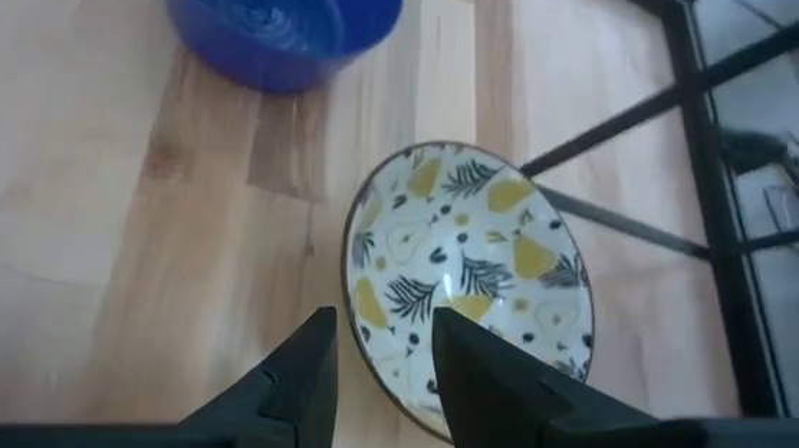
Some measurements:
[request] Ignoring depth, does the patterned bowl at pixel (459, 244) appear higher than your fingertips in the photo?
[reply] yes
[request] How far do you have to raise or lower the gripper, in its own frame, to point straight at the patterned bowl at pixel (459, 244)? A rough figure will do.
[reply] 26 mm down
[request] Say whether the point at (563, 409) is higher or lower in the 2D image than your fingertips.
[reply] lower
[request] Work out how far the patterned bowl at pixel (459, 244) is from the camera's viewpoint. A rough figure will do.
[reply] 229 mm
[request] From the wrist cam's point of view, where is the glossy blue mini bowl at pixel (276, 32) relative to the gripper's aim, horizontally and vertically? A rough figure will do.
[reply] 45 mm to the left, then 73 mm up
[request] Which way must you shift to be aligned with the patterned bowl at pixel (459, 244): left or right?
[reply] right
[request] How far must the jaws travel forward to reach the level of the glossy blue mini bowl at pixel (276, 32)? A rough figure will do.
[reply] 171 mm
